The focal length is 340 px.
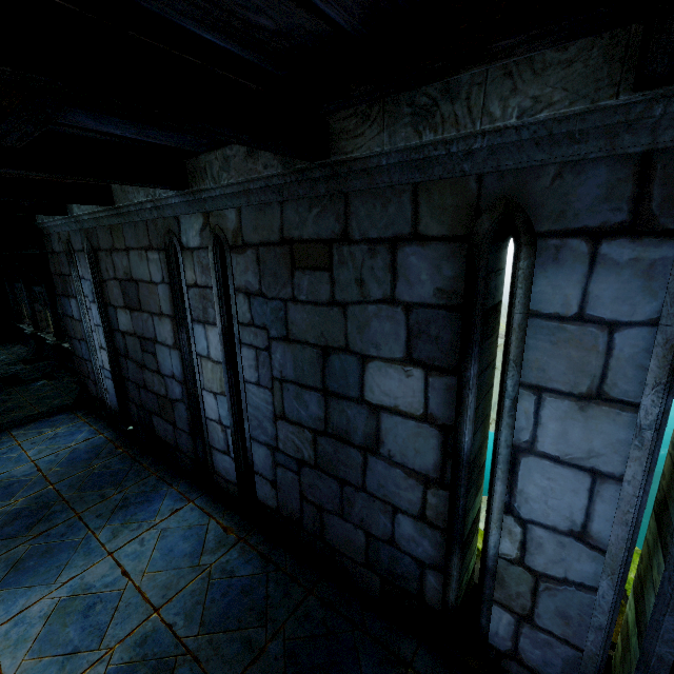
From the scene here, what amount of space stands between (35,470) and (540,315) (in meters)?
7.64

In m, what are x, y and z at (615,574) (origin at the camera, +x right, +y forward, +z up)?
(1.70, 2.06, -1.45)

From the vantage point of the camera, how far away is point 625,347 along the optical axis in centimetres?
180

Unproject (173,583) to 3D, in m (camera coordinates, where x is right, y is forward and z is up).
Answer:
(-1.78, 3.67, -2.69)

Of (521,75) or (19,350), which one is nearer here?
(521,75)

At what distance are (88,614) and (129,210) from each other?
4.64 meters

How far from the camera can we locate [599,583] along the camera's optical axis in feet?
6.98

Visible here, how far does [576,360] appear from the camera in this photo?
6.38 feet

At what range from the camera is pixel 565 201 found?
5.95 feet

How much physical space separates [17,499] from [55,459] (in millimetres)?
996

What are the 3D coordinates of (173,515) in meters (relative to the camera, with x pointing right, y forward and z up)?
(-2.24, 4.61, -2.44)

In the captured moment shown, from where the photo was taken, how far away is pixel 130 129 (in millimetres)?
2545

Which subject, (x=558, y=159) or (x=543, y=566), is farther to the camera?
(x=543, y=566)

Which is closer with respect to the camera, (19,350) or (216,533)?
(216,533)

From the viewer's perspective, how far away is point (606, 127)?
1.62 metres

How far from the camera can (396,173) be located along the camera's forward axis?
2305 mm

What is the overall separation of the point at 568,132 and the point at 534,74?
0.33 m

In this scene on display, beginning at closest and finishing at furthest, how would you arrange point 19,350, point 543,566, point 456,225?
point 456,225 < point 543,566 < point 19,350

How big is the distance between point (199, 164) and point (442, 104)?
2440 millimetres

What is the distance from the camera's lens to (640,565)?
7.97 feet

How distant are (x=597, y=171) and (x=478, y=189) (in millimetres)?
575

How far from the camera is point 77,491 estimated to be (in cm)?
513

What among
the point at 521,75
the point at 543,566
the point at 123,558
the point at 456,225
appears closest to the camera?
the point at 521,75
